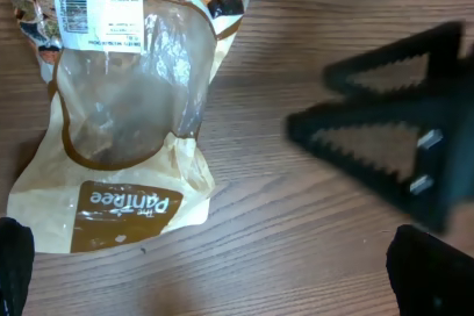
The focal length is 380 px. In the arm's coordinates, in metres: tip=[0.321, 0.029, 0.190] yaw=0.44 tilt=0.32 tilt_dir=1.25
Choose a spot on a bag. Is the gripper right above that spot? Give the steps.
Bag: at (124, 130)
Where the gripper would land: (152, 106)
Gap right in the picture ~ -0.018 m
Gap up in the picture ~ -0.018 m
Picture right, in the arm's axes = (cos(yaw), sin(yaw)) = (cos(0.44), sin(0.44)) = (0.905, 0.426)
Picture up, in the arm's axes = (-sin(yaw), cos(yaw)) = (-0.426, 0.905)
Move = gap right * picture right + gap up * picture up = -0.018 * (0.905, 0.426) + (-0.018) * (-0.426, 0.905) = (-0.009, -0.024) m
Target = tip + move = (0.321, 0.029) + (-0.009, -0.024) = (0.312, 0.005) m
Distance to move = sqrt((-0.009)**2 + (-0.024)**2) = 0.026 m
Lined up (within 0.02 m)? 0.026 >= 0.02, so no
